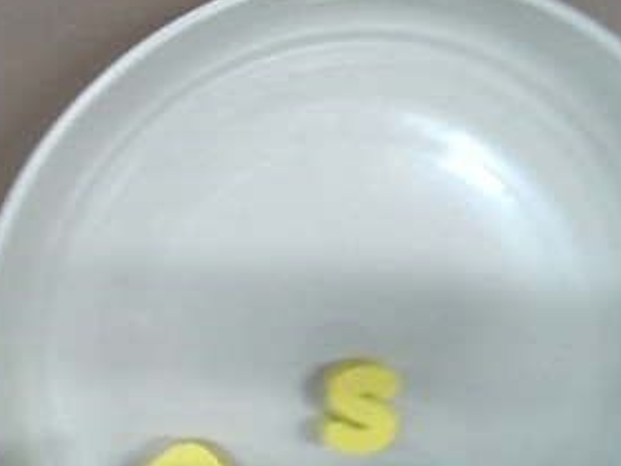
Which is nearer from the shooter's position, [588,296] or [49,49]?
[49,49]

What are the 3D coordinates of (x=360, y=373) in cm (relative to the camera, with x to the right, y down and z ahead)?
(1.3, 3.7, 22.8)

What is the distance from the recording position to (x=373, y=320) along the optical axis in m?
0.23

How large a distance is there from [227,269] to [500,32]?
8.9 cm

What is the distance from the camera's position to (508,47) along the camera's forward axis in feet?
0.71

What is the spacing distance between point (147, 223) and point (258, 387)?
0.05 meters

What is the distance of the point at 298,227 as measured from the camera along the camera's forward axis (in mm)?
224

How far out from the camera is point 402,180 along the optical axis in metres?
0.23

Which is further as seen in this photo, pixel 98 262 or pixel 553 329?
pixel 553 329

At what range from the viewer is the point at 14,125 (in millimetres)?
212

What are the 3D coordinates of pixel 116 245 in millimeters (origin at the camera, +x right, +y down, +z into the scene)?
(-49, 3, 212)

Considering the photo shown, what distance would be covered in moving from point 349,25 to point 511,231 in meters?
0.07

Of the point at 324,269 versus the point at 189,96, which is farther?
the point at 324,269

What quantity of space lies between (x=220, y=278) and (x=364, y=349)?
0.04 m

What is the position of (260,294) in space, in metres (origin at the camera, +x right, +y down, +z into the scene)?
(-0.013, 0.016, 0.225)

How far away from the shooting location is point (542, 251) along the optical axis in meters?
0.24

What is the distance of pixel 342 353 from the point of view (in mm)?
232

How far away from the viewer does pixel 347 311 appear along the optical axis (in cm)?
23.0

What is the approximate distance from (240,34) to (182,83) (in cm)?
1.8

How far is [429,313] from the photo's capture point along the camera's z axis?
0.769 ft
